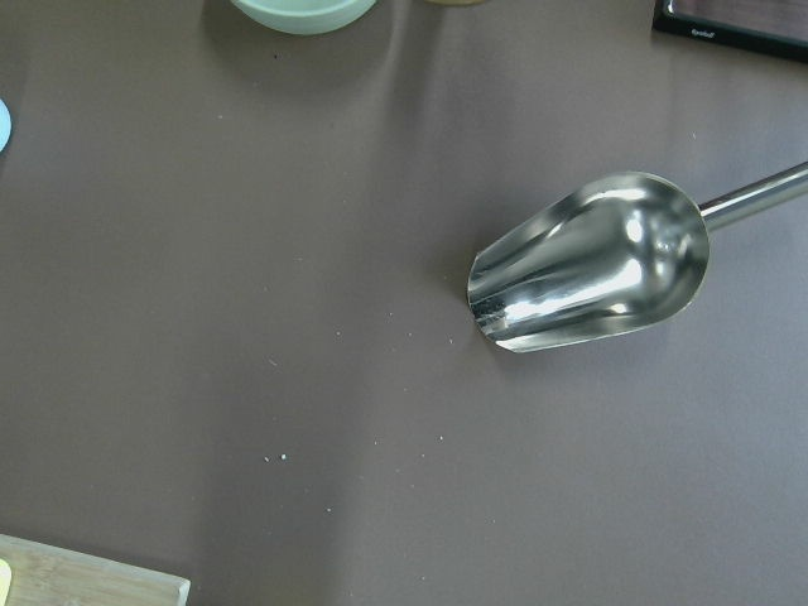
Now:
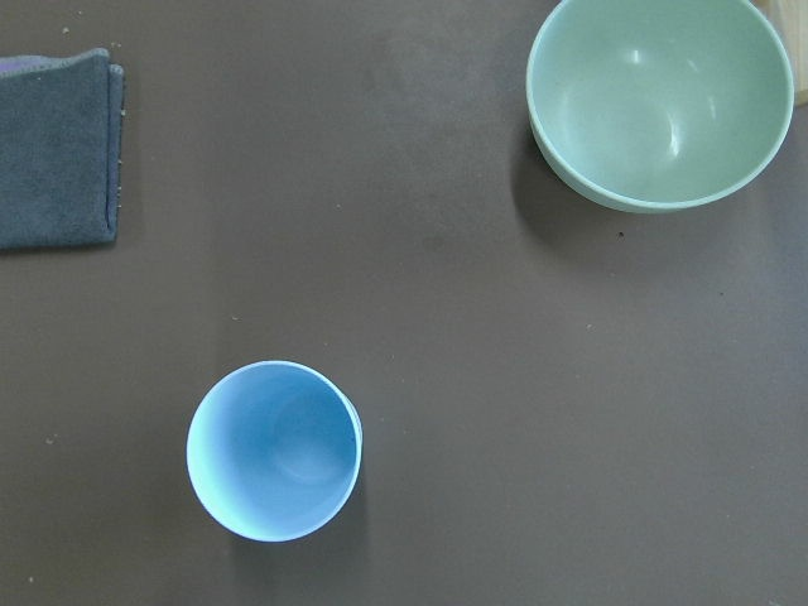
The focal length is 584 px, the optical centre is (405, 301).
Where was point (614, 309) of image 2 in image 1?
[244, 112]
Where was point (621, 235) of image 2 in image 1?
[276, 57]
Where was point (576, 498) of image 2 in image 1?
[155, 240]
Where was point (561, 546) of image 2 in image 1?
[128, 271]
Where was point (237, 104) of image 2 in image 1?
out of view
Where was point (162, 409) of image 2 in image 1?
out of view
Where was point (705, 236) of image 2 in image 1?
[338, 80]
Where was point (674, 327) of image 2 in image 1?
[285, 139]
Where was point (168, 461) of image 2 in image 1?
out of view
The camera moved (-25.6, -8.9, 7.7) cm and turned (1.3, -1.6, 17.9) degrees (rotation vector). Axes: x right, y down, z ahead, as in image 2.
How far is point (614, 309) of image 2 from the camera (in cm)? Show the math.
Same point in image 1: (244, 112)
Lens distortion: small
Corrected for the turn = (244, 112) rotated by (-1.3, 1.6, -17.9) degrees = (215, 183)
Disparity in x = 215 - 614 = -399 px
Pixels from centre = 215 - 405 = -190 px
Depth = (focal length · move right - pixels from centre · move ahead) / disparity = (584 · (-25.6) - (-190) · 7.7) / (-399) = (-14950.4 - (-1463)) / (-399) = -13487.4 / (-399) = 33.8 cm
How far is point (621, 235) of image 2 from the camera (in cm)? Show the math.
Same point in image 1: (276, 57)
Lens distortion: small
Corrected for the turn = (276, 57) rotated by (-1.3, 1.6, -17.9) degrees = (228, 122)
Disparity in x = 228 - 621 = -393 px
Pixels from centre = 228 - 405 = -177 px
Depth = (focal length · move right - pixels from centre · move ahead) / disparity = (584 · (-25.6) - (-177) · 7.7) / (-393) = (-14950.4 - (-1362.9)) / (-393) = -13587.5 / (-393) = 34.6 cm
